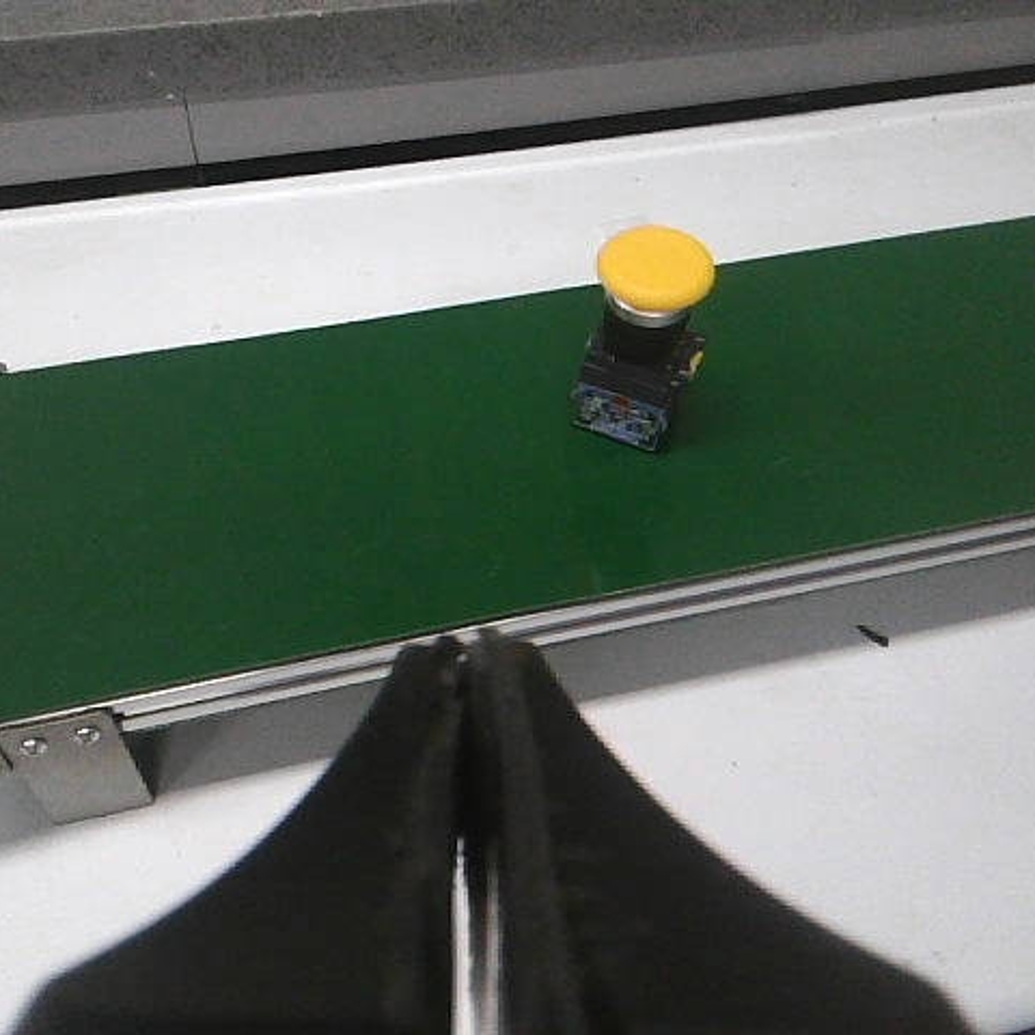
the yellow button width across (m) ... 0.035
